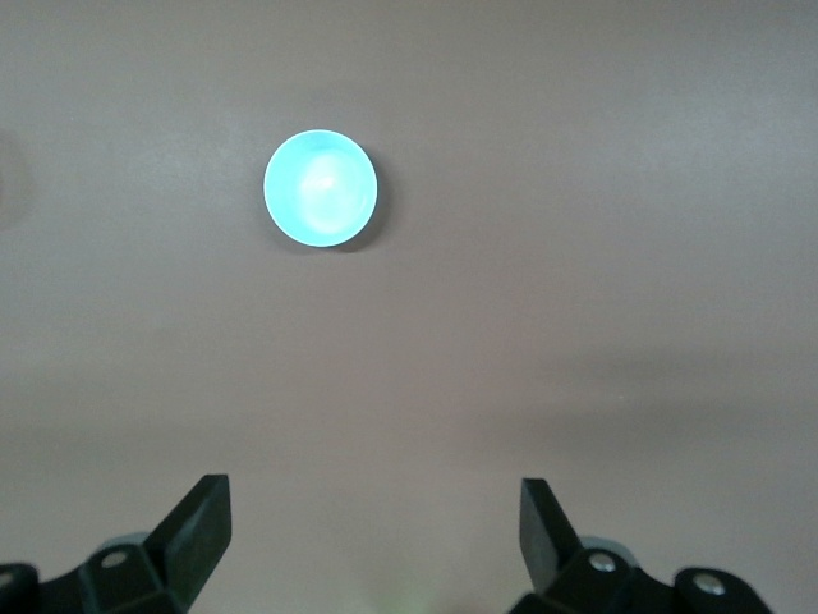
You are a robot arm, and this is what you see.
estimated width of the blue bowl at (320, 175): 0.12 m.
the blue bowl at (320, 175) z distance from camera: 0.55 m.
